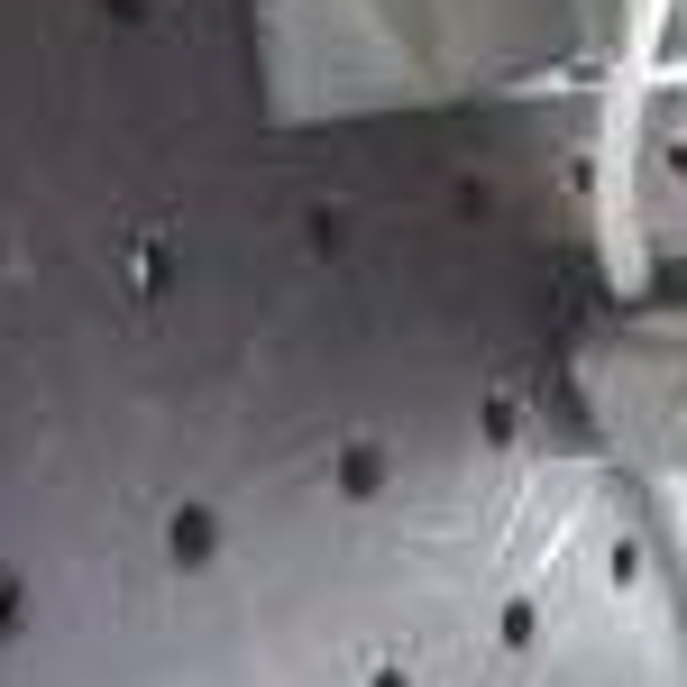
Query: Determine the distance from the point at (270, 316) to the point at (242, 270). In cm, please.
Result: 0.6 cm
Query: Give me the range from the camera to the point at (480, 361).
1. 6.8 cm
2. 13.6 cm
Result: 2
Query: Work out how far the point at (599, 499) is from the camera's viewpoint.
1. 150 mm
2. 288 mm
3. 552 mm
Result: 1
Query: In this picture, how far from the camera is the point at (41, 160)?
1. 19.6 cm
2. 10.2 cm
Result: 2
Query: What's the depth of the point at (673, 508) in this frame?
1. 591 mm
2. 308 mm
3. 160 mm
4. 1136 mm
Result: 3
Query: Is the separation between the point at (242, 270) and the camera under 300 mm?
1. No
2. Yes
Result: 2
